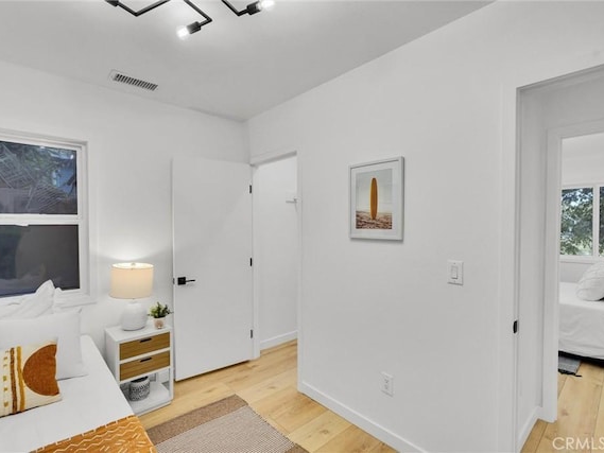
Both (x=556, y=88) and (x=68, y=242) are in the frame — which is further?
(x=68, y=242)

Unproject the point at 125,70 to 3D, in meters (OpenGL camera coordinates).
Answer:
(-1.26, 1.11, -2.25)

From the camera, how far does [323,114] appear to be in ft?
8.13

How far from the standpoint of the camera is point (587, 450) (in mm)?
1996

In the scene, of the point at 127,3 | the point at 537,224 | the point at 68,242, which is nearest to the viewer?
the point at 127,3

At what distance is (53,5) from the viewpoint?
5.11 feet

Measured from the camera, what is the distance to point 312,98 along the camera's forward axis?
2.57m

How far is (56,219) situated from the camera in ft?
8.02

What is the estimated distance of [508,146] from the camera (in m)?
1.55

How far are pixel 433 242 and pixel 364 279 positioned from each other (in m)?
0.55

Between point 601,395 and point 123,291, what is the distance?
3.80 meters

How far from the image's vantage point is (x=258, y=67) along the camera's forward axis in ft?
7.30

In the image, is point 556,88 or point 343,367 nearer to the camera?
point 556,88

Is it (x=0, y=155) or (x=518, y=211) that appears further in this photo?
(x=0, y=155)

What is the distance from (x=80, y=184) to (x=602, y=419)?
424 centimetres

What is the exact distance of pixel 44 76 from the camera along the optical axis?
2.27 metres

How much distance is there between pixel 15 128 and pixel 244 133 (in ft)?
6.12

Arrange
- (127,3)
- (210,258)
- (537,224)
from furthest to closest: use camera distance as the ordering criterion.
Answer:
1. (210,258)
2. (537,224)
3. (127,3)

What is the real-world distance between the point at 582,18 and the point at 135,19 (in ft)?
6.87

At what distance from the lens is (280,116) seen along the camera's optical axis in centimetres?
289

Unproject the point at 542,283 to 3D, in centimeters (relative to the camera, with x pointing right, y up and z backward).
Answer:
(163, -39, -220)

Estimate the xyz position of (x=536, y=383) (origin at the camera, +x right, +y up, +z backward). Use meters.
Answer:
(1.60, -1.08, -2.23)

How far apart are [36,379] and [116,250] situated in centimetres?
123
